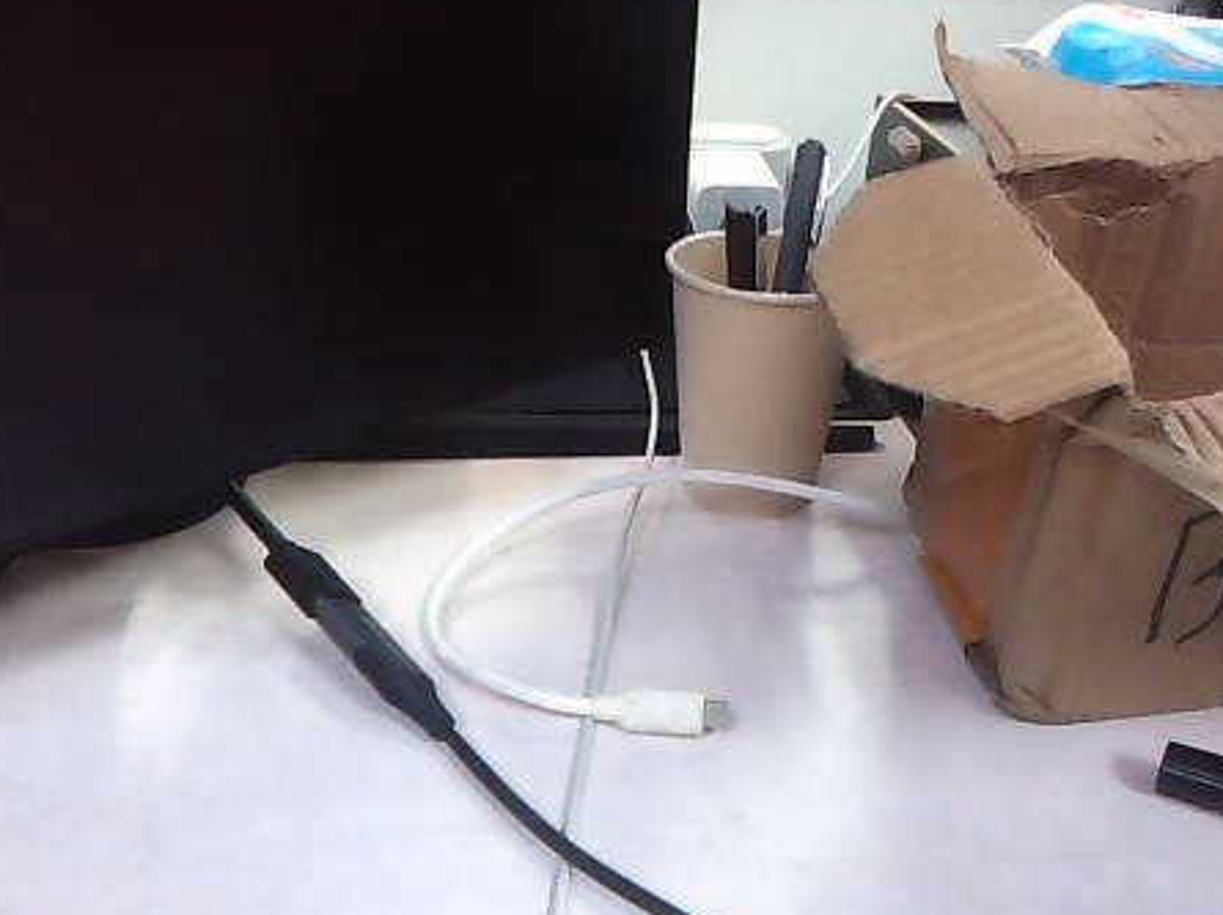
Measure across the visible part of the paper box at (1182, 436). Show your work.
Real size ≈ 19.0 cm
Edge pixels: (1179, 89), (1185, 707)
Size in the image = √((1185 - 1179)² + (707 - 89)²) = 618 px
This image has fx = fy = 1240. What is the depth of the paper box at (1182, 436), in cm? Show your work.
Distance from the camera = focal length × real size / size in the image = 1240 × 19.0 / 618 = 38.1 cm
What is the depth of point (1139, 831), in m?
0.339
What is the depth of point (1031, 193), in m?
0.361
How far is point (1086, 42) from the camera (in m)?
0.503
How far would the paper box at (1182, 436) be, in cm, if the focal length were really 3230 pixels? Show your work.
Distance from the camera = focal length × real size / size in the image = 3230 × 19.0 / 618 = 99.3 cm
